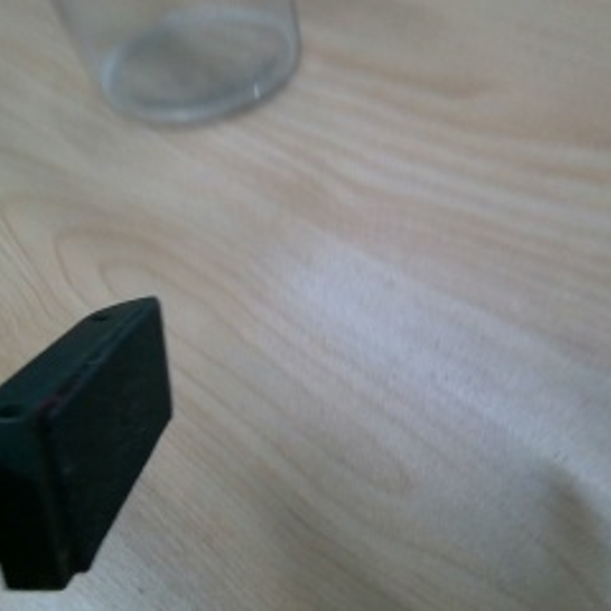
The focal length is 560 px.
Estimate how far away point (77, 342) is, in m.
0.08
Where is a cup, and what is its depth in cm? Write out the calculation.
Position in the image: (187, 57)
Endpoints: (85, 61), (296, 61)
Size in pixels = 296 - 85 = 211 px
Physical size: about 6.9 cm
Depth = focal length * physical size / size in pixels = 560 * 6.9 / 211 = 18.3 cm
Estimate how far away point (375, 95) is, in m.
0.19
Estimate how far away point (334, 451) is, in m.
0.12
